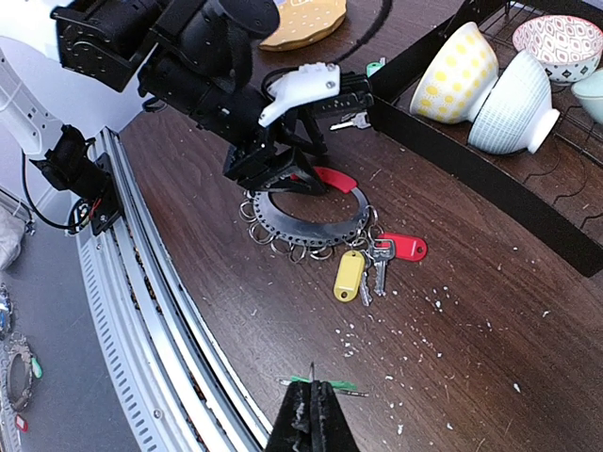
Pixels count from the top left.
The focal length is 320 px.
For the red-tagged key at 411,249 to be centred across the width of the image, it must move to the left.
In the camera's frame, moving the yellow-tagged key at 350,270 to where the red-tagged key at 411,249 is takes 2.2 in to the right, 0.8 in up and 0.2 in back.
